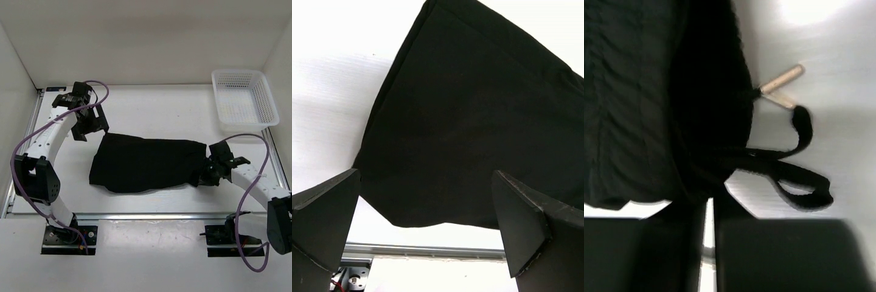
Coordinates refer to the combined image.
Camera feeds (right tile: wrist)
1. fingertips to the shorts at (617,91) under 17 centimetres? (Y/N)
Y
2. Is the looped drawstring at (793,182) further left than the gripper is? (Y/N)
N
